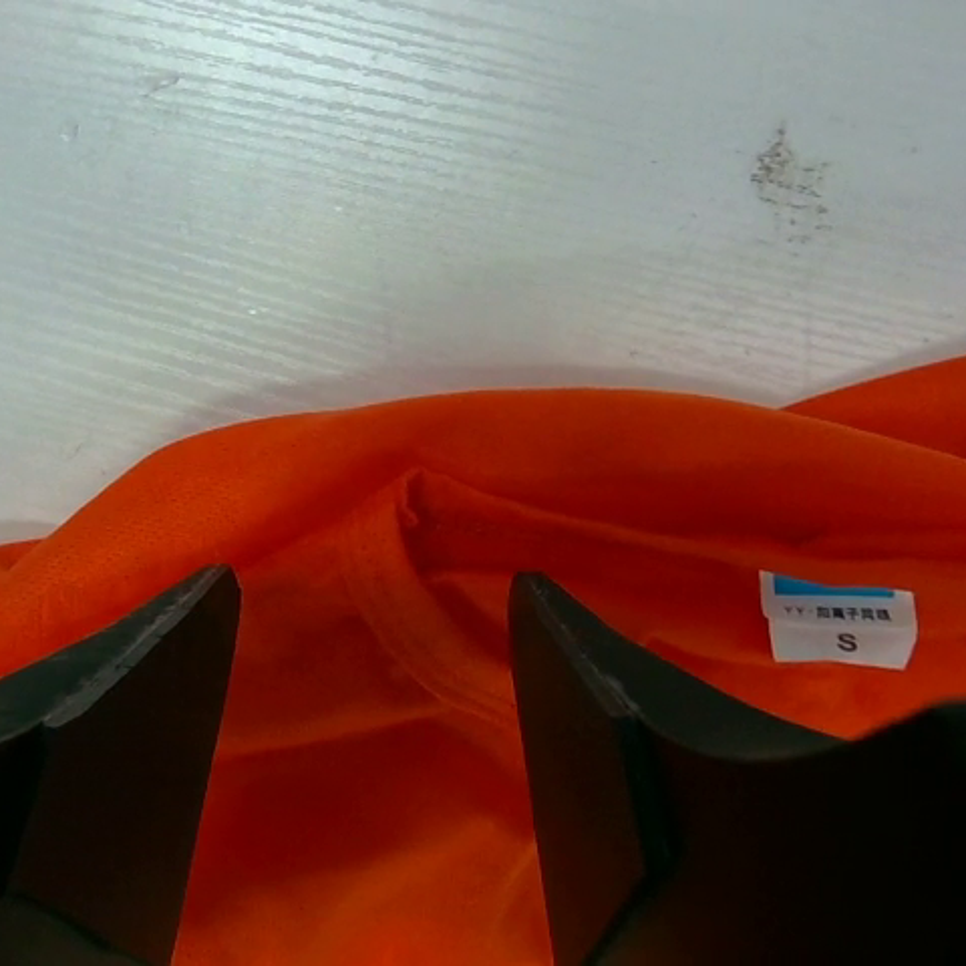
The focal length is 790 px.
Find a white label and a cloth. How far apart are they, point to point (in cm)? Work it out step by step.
White label: pixel (850, 624), depth ≈ 14.7 cm
Cloth: pixel (367, 836), depth ≈ 17.8 cm
Offset across the image ≈ 10.6 cm
Depth offset = 17.8 - 14.7 = 3.1 cm
Distance = √(offset across the image² + depth offset²) = √(10.6² + 3.1²) = 11.0 cm
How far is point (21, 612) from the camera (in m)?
0.158
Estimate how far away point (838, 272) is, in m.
0.169
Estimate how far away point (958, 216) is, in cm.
16.5
